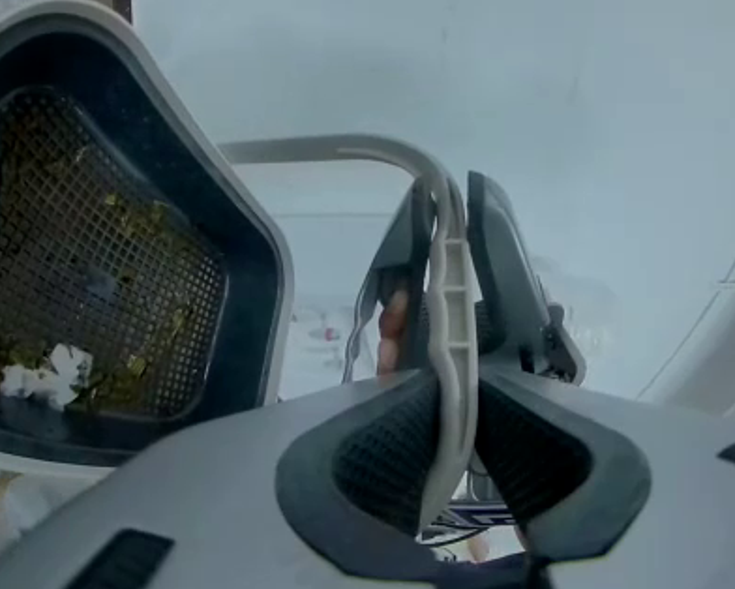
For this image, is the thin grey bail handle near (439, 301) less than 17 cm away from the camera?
Yes.
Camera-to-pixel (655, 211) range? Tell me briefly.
The camera is 45.0 cm from pixel (655, 211).
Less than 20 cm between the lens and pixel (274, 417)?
Yes.
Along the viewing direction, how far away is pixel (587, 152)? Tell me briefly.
42.4 cm.
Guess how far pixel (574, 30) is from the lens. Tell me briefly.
It's roughly 28.8 cm from the lens.
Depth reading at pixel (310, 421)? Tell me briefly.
It's 8.2 cm away.
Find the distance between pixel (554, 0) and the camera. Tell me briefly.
It's 26.6 cm away.
